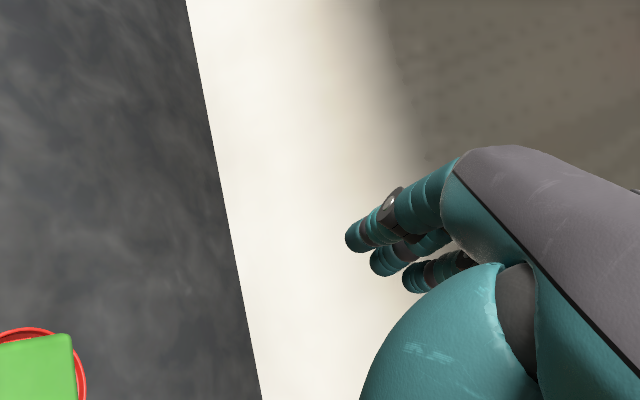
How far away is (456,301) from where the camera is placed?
0.081m

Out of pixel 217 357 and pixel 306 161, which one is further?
pixel 306 161

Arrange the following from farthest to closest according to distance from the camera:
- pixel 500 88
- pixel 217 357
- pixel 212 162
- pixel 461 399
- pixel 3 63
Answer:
pixel 212 162 → pixel 500 88 → pixel 217 357 → pixel 3 63 → pixel 461 399

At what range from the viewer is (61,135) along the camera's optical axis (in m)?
0.396

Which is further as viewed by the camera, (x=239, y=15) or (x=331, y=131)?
(x=239, y=15)

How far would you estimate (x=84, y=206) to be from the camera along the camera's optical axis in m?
0.396

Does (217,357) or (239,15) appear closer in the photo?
(217,357)

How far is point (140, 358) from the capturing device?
403mm

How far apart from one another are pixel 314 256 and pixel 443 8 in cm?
36.4

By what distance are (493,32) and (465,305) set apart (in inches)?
22.20

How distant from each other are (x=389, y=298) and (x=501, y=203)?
0.503 metres

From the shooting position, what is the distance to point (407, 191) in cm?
15.7

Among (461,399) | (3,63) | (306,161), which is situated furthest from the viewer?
(306,161)

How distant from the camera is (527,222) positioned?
84mm

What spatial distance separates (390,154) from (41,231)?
0.400 m

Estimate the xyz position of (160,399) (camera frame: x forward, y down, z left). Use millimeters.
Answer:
(410, 177, 142)

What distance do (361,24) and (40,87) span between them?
40.8 centimetres

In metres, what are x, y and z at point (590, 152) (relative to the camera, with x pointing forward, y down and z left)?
(0.509, -0.052, -0.298)

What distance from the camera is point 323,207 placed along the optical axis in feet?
2.062

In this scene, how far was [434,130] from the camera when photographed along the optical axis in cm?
57.9

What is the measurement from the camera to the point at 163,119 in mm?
532

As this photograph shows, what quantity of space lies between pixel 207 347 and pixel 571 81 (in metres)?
0.498

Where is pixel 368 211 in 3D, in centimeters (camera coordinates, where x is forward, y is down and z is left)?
(60.3, 1.5, -6.3)
